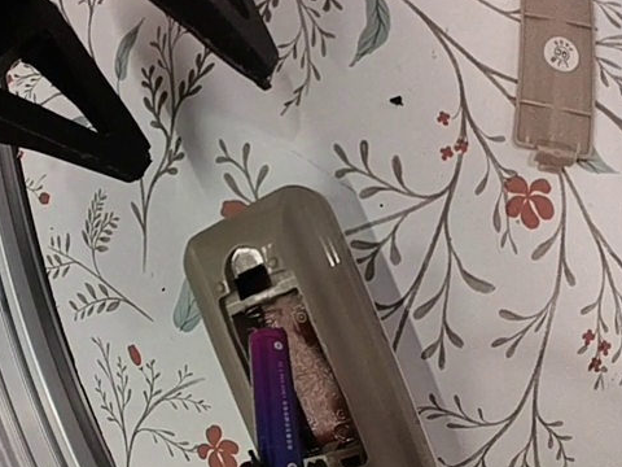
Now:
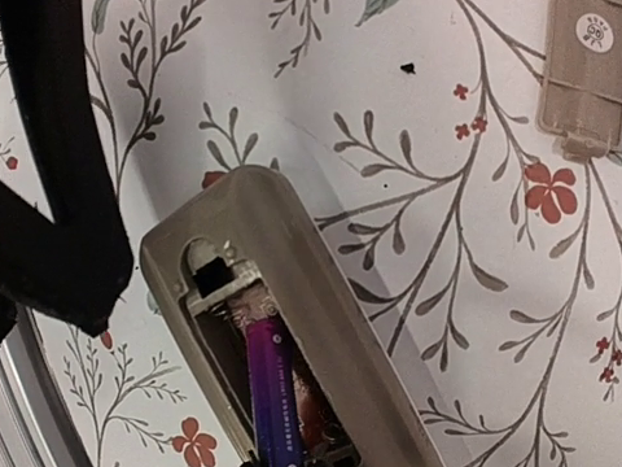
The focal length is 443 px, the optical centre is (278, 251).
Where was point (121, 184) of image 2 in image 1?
[147, 215]
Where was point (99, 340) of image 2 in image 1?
[128, 357]
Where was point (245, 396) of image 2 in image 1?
hidden
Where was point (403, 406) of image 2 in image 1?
[405, 404]
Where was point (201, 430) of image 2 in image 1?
[224, 436]
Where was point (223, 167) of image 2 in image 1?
[239, 197]
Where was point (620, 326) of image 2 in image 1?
[603, 318]
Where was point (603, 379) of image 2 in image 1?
[591, 369]
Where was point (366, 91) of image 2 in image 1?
[360, 123]
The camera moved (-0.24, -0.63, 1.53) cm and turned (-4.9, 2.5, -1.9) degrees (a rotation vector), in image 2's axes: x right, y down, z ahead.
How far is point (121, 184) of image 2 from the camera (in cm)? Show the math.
In image 1: (147, 215)
Lens distortion: too large to triangulate
Depth by eye ≈ 14.1 cm
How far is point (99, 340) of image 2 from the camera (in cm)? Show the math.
In image 1: (128, 357)
Lens distortion: too large to triangulate
Depth by eye ≈ 14.9 cm
